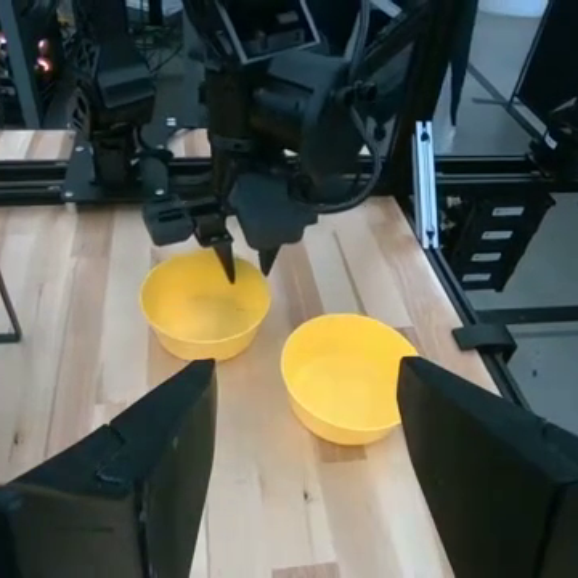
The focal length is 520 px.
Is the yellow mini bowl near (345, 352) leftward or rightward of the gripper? right
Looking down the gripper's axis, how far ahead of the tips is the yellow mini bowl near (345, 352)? 340 millimetres
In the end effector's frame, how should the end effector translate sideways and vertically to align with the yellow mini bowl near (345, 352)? right by 64 millimetres / down by 161 millimetres
